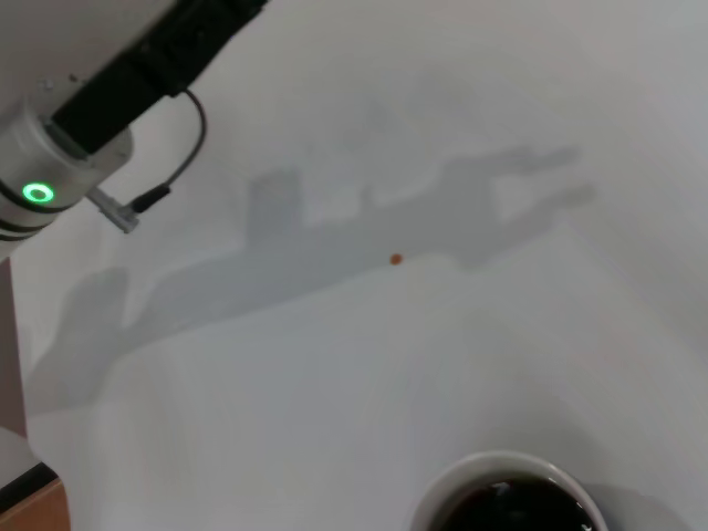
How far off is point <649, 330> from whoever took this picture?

36.0 cm

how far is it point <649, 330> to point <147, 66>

28.1 cm

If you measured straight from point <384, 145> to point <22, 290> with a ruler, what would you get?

33.5 cm

